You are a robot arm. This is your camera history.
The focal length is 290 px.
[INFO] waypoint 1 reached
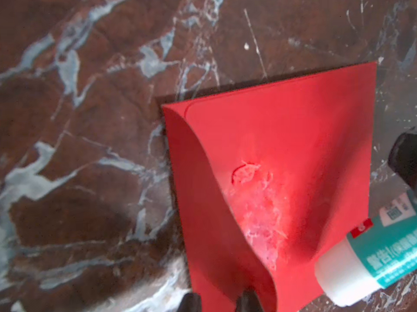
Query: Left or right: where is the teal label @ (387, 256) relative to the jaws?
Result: right
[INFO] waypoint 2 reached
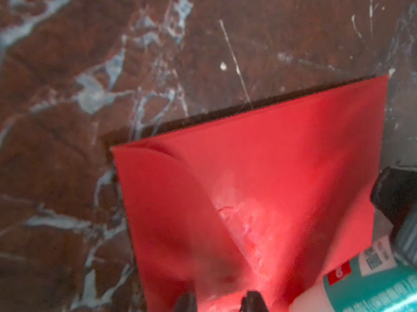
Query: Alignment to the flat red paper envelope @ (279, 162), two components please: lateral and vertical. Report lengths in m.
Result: 0.021 metres to the right and 0.036 metres up
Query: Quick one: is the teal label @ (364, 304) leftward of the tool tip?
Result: no
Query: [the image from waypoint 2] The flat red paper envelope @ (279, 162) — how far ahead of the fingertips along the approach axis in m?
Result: ~0.027 metres
